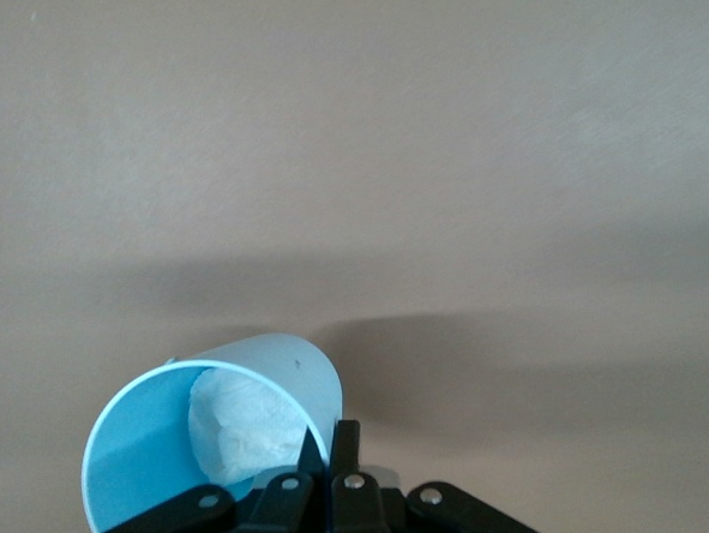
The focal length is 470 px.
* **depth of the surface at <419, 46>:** 23 cm.
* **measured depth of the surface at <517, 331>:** 24 cm.
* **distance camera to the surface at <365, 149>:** 24 cm.
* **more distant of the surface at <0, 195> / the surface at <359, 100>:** The surface at <0, 195>.
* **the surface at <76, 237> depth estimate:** 27 cm.
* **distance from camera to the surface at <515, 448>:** 25 cm.
